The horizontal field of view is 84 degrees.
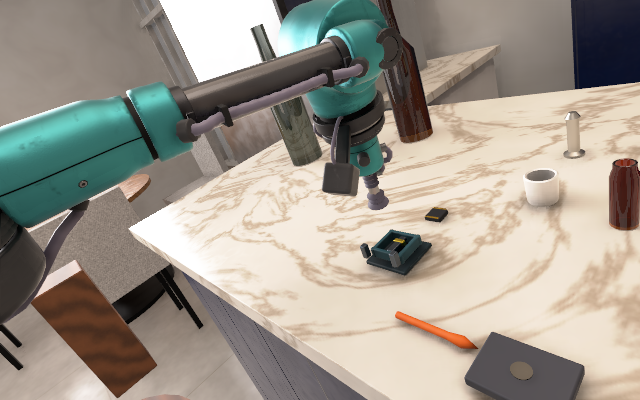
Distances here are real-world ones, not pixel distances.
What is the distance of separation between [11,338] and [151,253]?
5.754 feet

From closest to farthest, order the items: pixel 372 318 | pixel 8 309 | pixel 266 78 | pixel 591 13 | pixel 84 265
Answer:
pixel 8 309 < pixel 266 78 < pixel 372 318 < pixel 591 13 < pixel 84 265

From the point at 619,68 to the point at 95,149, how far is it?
1507 millimetres

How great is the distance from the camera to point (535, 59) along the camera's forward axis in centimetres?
153.0

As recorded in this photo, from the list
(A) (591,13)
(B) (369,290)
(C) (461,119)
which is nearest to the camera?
(B) (369,290)

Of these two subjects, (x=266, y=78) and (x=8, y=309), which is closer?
(x=8, y=309)

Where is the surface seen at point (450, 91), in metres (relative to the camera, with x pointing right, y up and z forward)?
(0.490, 0.407, 1.328)

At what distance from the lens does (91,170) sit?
0.557 ft

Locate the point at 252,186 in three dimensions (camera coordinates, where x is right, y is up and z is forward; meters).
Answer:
(-0.184, 0.037, 0.963)

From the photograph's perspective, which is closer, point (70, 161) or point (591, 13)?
point (70, 161)

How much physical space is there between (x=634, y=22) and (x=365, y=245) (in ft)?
4.02

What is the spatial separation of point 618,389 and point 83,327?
1.802ft

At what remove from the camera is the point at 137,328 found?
2.28 m

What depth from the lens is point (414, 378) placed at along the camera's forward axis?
0.32 meters

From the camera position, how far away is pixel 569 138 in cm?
53.9

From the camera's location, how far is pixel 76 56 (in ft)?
10.96

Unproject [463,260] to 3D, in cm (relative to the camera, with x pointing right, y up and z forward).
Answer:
(17.6, -7.4, 43.3)

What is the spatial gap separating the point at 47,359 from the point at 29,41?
267.6 centimetres

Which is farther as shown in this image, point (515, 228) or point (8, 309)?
point (515, 228)

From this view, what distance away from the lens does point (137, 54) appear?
367.1 cm

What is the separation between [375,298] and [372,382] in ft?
0.36

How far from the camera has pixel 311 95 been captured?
0.31 m

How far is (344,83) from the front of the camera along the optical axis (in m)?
0.26
